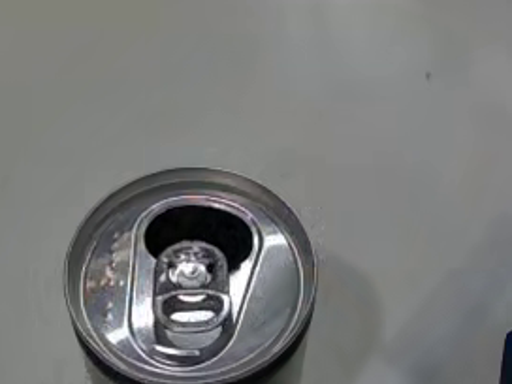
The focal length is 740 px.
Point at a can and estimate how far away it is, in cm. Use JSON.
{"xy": [189, 320], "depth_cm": 14.7}
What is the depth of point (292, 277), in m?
0.155
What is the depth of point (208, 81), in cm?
33.4
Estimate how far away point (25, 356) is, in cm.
24.9
